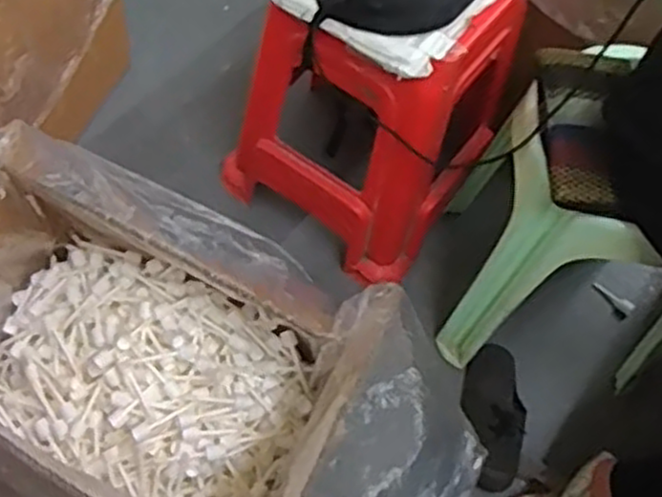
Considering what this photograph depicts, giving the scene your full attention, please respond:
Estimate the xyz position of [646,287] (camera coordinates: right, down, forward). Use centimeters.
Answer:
(55.7, 6.8, 136.0)

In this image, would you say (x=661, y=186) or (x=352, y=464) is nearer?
(x=352, y=464)

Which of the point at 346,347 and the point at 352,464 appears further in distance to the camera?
the point at 346,347

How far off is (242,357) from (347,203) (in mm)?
358

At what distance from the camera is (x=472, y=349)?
118.3 cm

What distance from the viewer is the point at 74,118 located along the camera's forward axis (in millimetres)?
1297

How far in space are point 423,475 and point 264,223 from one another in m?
0.701

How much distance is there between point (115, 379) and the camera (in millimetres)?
884

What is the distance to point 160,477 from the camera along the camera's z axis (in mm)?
883

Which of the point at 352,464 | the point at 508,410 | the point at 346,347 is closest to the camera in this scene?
the point at 352,464

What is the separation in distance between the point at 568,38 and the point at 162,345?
2.489 feet

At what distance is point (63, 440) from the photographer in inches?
34.82

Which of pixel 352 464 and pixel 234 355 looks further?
pixel 234 355

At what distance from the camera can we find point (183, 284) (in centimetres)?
93.3

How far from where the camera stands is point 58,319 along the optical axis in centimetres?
92.4

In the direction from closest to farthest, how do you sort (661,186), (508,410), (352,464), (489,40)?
(352,464)
(661,186)
(489,40)
(508,410)

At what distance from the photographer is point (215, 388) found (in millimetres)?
900

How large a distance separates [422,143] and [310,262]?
0.339m

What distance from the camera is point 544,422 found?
52.04 inches

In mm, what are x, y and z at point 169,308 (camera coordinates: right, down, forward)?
(-196, 72, 904)

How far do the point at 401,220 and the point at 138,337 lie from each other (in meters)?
0.481

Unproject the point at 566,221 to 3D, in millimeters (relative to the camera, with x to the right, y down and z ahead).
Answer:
(296, -35, 960)

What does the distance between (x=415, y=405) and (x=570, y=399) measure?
0.719 m
